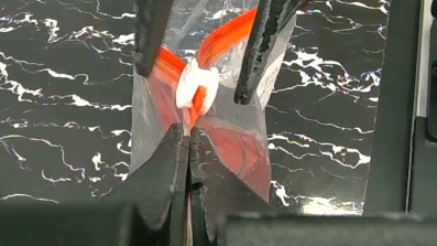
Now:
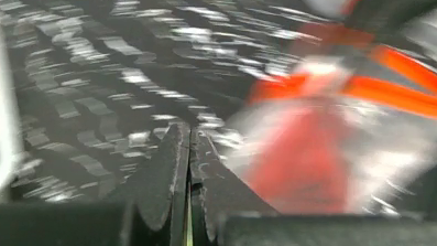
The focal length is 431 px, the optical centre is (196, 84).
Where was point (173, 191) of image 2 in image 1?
on the gripper
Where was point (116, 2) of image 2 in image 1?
[42, 32]
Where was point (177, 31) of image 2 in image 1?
[110, 42]
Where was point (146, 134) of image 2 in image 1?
[104, 152]
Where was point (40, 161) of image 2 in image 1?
hidden
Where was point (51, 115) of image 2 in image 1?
[3, 163]
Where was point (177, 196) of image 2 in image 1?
on the gripper
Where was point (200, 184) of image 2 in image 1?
on the gripper
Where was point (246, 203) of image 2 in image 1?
on the gripper
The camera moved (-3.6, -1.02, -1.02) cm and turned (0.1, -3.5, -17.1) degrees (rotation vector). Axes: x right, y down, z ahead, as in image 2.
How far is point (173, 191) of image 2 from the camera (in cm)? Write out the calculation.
Match in image 1: it moves with the camera, so can't triangulate
Estimated depth ~ 9.1 cm
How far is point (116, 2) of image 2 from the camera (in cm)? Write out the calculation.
Match in image 1: (42, 32)
Lens distortion: small
Corrected for the turn = (42, 32) rotated by (-0.1, 3.5, 17.1) degrees = (92, -5)
Disparity in x = 92 - 116 = -24 px
Pixels from centre = 92 - 196 = -104 px
Depth = (focal length * move right - pixels from centre * move ahead) / disparity = (431 * (-3.6) - (-104) * (-1.02)) / (-24) = (-1551.6 - 106.08) / (-24) = -1657.68 / (-24) = 69.1 cm
